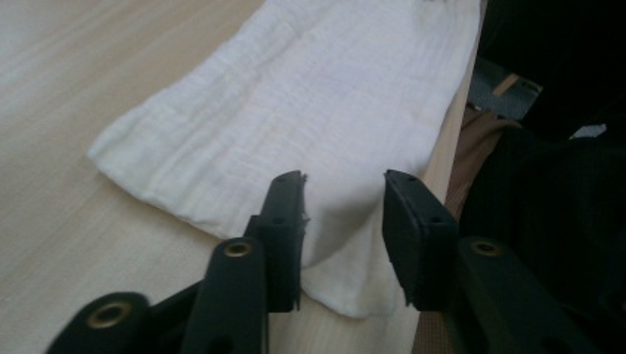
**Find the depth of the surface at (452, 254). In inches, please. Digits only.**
2.9

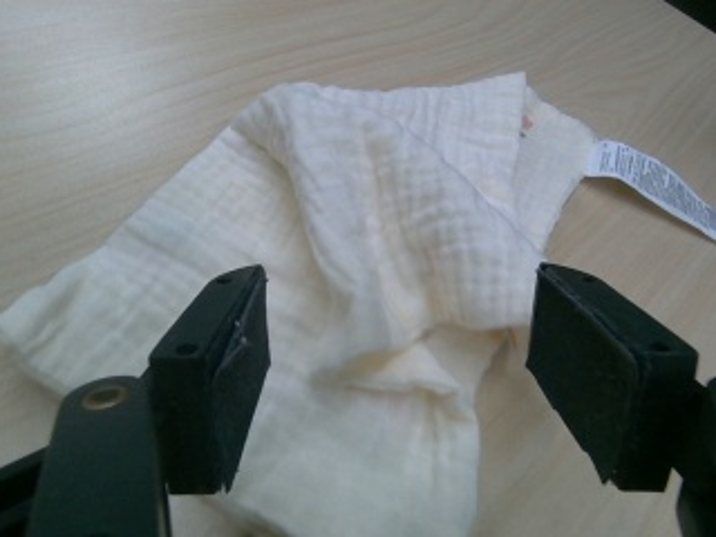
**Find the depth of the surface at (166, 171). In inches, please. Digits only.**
7.9

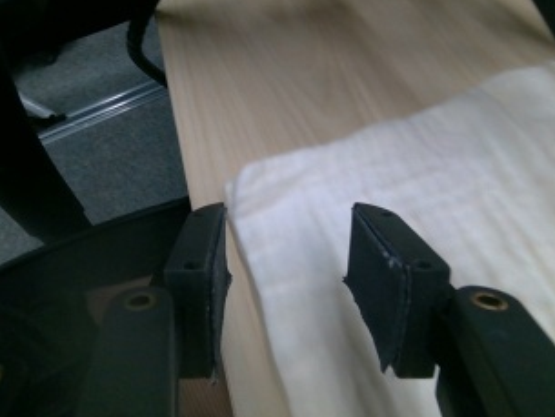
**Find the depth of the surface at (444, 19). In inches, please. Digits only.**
7.9

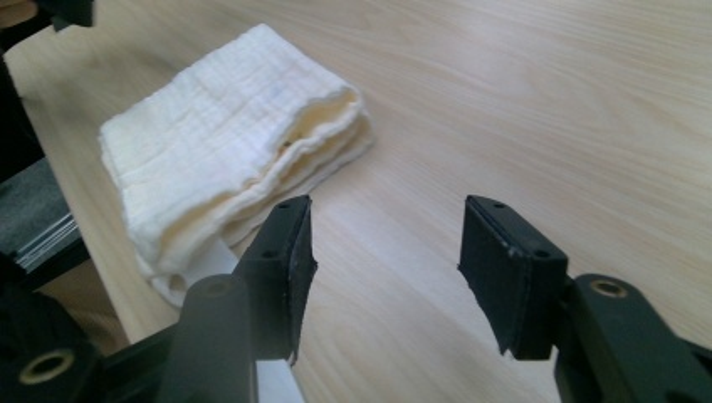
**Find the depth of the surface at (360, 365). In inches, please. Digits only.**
5.5

